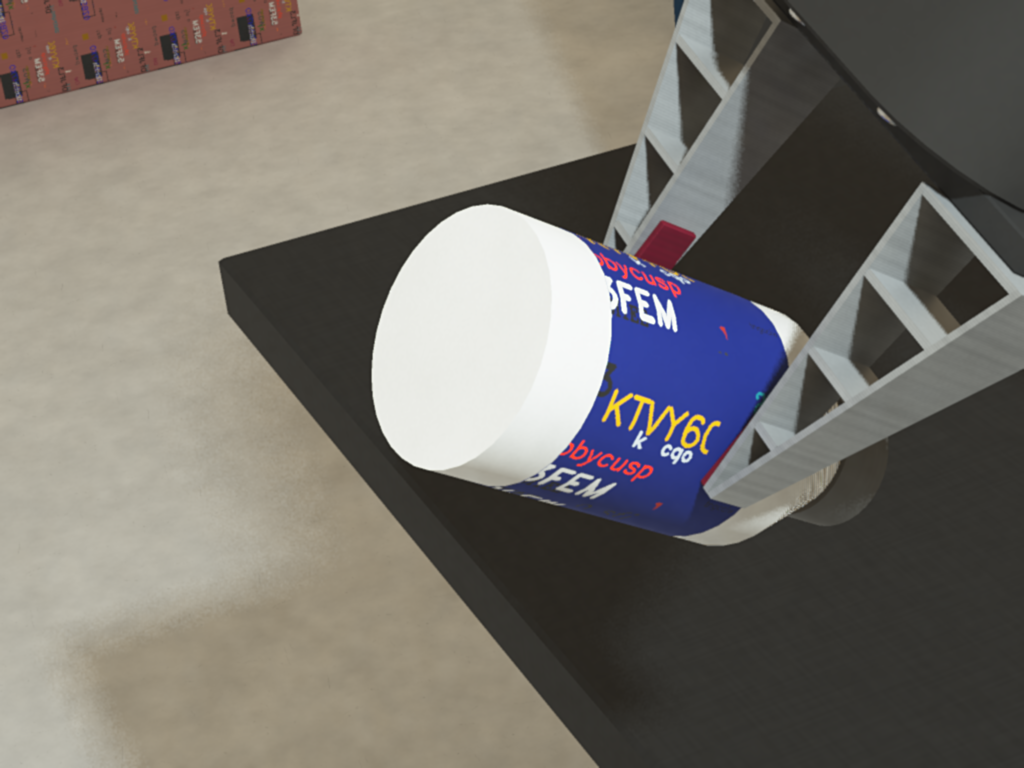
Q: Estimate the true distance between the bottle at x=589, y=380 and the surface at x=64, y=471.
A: 219 centimetres
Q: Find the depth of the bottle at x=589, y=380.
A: 40 centimetres
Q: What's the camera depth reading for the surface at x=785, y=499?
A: 44 centimetres
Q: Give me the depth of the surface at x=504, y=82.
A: 345 centimetres
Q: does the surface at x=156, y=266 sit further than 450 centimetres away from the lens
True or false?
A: false
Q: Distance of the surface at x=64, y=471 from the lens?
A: 253 centimetres
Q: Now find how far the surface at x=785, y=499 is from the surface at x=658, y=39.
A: 316 centimetres
